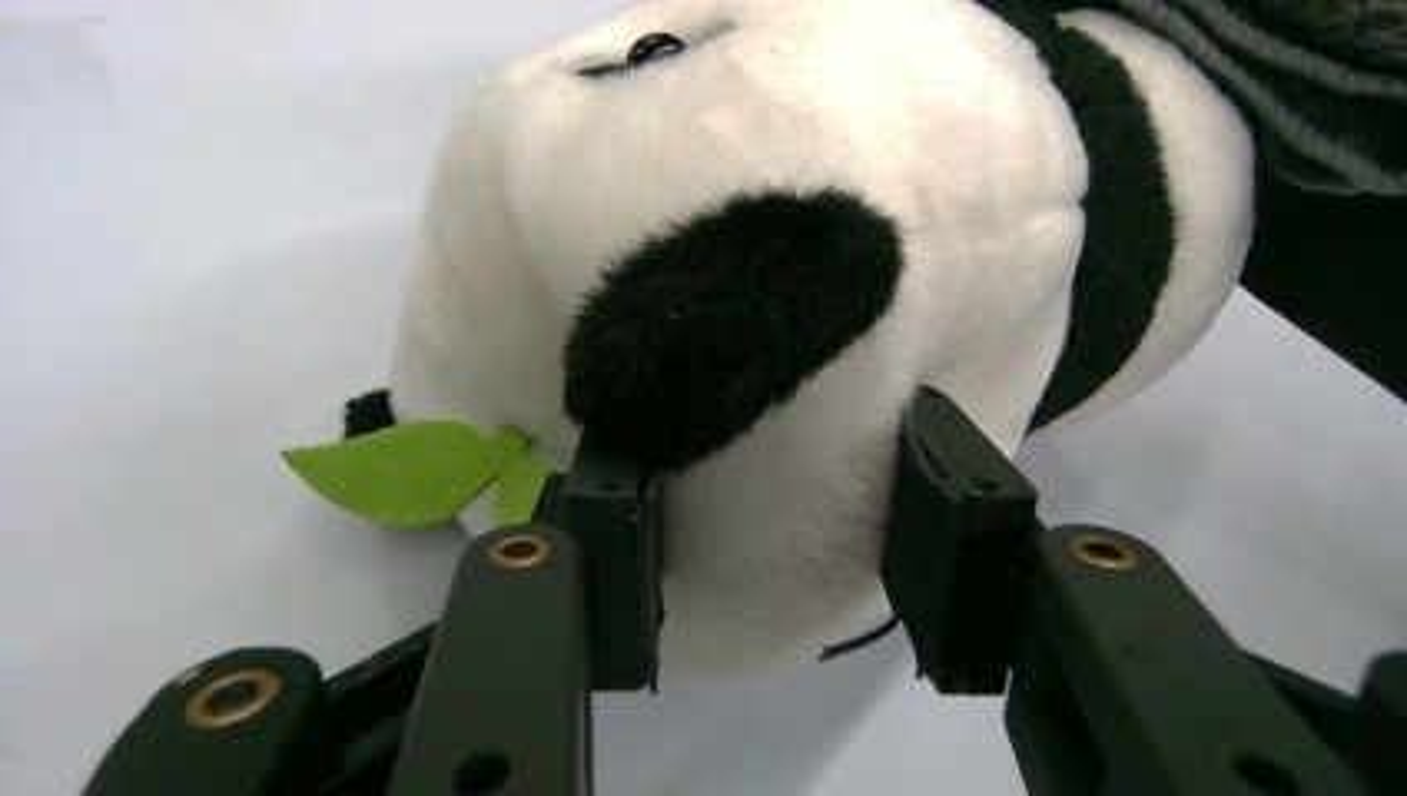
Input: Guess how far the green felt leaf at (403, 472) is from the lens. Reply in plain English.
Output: Maybe 12.9cm.
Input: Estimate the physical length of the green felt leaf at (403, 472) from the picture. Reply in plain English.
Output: 3.4cm.
